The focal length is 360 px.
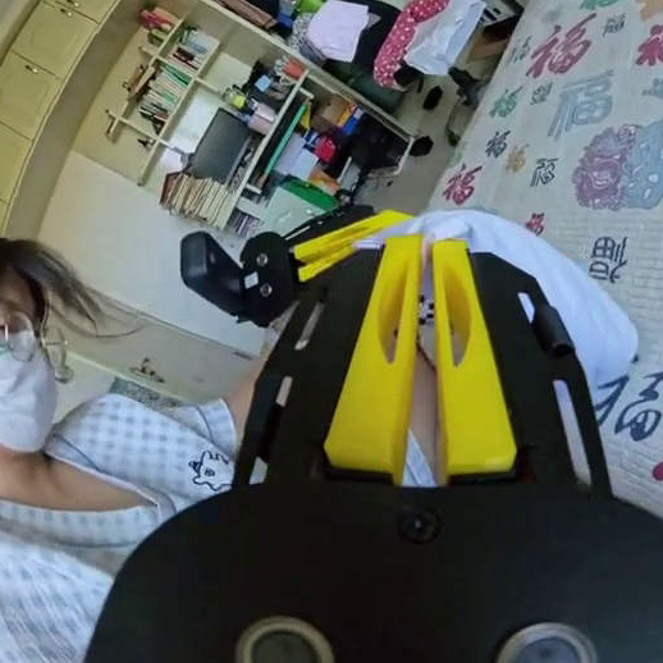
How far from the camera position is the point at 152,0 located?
1.753m

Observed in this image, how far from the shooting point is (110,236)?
262.9cm

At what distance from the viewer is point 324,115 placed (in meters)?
2.148

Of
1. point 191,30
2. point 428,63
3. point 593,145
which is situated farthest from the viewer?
point 191,30

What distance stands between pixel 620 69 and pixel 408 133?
1.993 m

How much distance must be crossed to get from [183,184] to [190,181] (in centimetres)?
4.8

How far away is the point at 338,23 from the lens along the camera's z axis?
141.1 centimetres

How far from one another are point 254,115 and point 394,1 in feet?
4.275

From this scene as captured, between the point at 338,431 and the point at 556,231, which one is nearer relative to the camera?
the point at 338,431

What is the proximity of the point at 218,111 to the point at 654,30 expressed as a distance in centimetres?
264.4

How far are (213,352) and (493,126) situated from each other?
274.1 cm

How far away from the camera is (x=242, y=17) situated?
5.741 ft

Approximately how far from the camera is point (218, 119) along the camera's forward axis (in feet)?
7.534

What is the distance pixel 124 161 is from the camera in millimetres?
2414

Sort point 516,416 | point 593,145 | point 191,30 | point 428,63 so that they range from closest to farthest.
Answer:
point 516,416, point 593,145, point 428,63, point 191,30

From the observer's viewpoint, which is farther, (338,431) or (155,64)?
(155,64)

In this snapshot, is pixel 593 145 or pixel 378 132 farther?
pixel 378 132

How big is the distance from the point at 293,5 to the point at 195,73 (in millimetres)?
865

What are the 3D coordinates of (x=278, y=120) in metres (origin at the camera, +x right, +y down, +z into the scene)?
(-0.399, -1.289, 2.040)

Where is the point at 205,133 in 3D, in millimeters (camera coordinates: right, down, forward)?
(-987, -1346, 2323)

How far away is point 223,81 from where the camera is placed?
2293 millimetres

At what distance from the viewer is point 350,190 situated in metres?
2.824

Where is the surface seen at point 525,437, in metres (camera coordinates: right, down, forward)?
(0.035, 0.021, 0.060)
